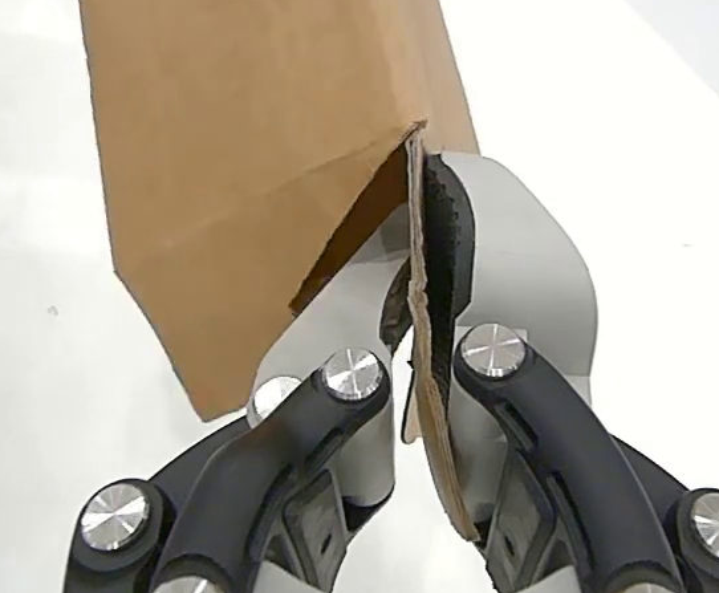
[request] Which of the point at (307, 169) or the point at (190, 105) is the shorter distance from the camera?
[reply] The point at (307, 169) is nearer.
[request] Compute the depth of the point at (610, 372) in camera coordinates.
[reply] The point at (610, 372) sits about 13.7 inches away.
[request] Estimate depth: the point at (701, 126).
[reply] Roughly 18.4 inches.
